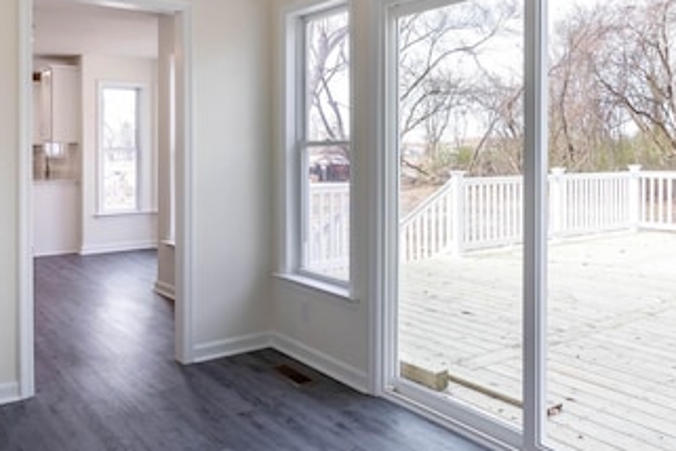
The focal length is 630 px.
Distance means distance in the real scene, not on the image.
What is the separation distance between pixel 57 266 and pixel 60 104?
2234 millimetres

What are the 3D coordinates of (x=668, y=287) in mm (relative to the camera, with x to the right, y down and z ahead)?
(1208, 218, 2404)

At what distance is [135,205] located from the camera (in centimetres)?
847

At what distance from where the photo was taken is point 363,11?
344 cm

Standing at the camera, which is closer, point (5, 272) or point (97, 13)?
point (5, 272)

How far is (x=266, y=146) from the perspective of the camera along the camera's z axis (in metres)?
4.26

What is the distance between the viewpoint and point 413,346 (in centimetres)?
349

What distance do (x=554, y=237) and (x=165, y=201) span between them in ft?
12.6

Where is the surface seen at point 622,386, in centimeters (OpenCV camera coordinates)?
(110, 61, 256)

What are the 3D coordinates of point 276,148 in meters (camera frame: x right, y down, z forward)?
(-0.42, -0.53, 4.23)

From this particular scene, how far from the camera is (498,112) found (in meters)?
2.90

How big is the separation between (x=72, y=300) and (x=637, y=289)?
4727mm

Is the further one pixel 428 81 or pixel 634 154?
pixel 428 81

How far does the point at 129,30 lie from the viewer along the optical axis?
262 inches

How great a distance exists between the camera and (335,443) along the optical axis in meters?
2.98

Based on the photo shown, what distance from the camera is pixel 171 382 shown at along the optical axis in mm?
3698

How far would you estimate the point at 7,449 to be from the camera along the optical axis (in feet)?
9.36

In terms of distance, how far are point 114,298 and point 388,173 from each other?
3.37 meters

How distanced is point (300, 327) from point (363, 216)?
3.22ft

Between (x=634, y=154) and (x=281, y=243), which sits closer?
(x=634, y=154)

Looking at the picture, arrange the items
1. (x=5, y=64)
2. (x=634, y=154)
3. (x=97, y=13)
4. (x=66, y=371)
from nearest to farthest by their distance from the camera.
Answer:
(x=634, y=154), (x=5, y=64), (x=66, y=371), (x=97, y=13)

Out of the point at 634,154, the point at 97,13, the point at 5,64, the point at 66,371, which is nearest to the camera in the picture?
the point at 634,154

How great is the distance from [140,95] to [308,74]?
5025 mm
